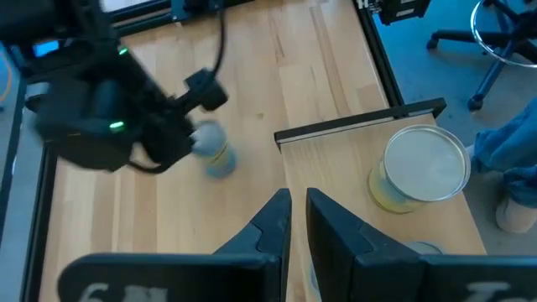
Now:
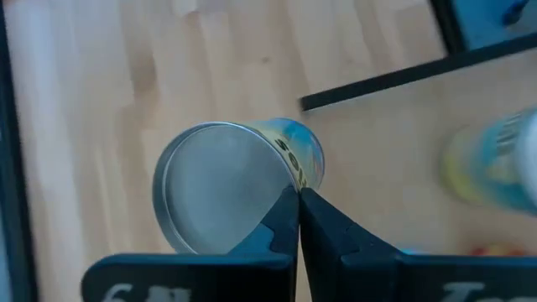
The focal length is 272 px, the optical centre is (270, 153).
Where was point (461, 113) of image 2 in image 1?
[383, 151]
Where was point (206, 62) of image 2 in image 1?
[215, 114]
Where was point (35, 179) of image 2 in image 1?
[60, 196]
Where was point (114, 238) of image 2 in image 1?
[118, 250]
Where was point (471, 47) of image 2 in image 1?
[410, 115]
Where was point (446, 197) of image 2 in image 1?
[373, 207]
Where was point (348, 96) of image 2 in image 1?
[306, 133]
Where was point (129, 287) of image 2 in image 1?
on the gripper
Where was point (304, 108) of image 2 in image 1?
[277, 139]
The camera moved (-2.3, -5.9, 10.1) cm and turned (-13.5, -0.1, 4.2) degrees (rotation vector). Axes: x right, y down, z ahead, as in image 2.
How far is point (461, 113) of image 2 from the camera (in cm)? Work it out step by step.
In image 1: (383, 151)
Lens distortion: small
With the camera's turn undone = (383, 151) rotated by (13.5, 0.1, -4.2) degrees = (385, 77)
Disparity in x = 385 − 461 = -76 px
Pixels from centre = 385 − 270 = 115 px
Depth = (focal length × move right − pixels from centre × move ahead) / disparity = (272 × (-2.3) − 115 × 10.1) / (-76) = (-625.6 − 1161.5) / (-76) = -1787.1 / (-76) = 23.5 cm
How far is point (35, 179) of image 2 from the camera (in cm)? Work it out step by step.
In image 1: (60, 196)
Lens distortion: small
With the camera's turn undone = (60, 196) rotated by (13.5, 0.1, -4.2) degrees = (65, 147)
Disparity in y = 147 − 179 = -32 px
Pixels from centre = 147 − 153 = -6 px
Depth = (focal length × move down − pixels from centre × move ahead) / disparity = (272 × (-5.9) − (-6) × 10.1) / (-32) = (-1604.8 − (-60.6)) / (-32) = -1544.2 / (-32) = 48.3 cm
